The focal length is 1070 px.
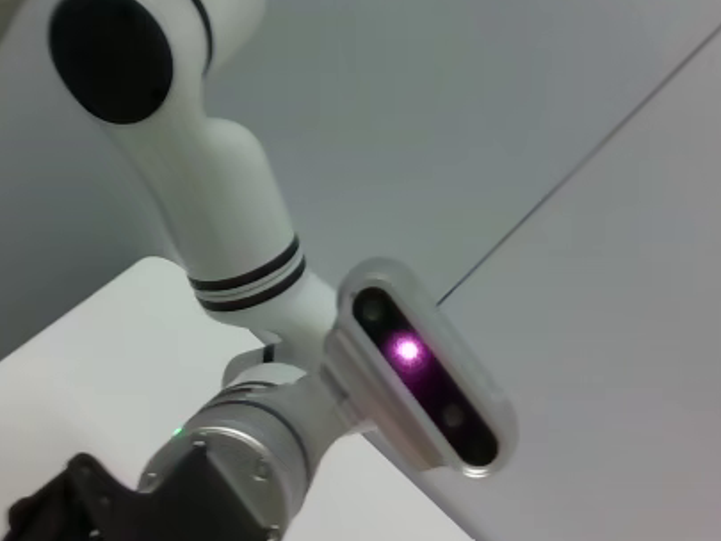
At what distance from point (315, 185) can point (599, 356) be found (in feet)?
0.81

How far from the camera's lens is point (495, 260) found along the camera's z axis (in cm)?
79.9

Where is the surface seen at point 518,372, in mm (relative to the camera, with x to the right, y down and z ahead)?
(120, 78, 829)

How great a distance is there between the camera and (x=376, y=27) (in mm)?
753

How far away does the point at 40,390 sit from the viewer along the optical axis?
28.65 inches

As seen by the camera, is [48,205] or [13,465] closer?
[13,465]

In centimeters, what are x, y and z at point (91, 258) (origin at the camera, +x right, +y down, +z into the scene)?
(-22.8, -1.0, 91.2)

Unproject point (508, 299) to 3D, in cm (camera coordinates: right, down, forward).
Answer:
(11.0, 2.2, 80.8)

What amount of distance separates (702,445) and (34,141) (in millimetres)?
571

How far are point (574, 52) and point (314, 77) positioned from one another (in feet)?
0.62

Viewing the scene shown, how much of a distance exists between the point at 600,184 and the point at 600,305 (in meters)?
0.09

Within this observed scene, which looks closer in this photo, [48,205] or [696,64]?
[696,64]

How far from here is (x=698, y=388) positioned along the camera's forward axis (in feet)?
2.58

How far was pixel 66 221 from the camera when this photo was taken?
903mm

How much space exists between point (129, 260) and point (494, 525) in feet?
1.21

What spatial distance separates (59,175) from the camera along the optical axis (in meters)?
0.89

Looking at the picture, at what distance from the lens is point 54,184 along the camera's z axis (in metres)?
0.89

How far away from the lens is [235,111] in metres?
0.82

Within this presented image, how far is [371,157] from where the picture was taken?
0.80 meters

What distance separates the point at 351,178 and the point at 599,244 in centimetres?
18.7
